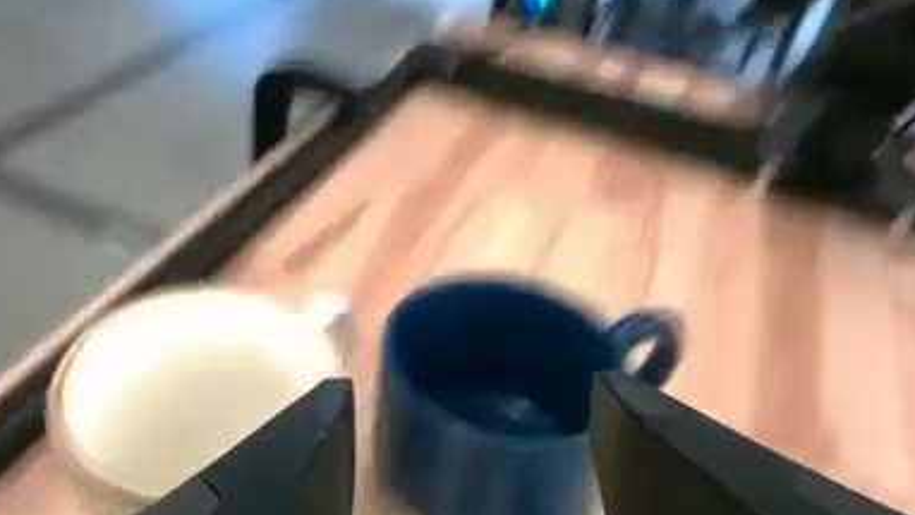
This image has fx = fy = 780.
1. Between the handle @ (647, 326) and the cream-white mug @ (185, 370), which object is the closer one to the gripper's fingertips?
The cream-white mug
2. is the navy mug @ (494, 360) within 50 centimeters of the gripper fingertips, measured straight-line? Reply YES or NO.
YES
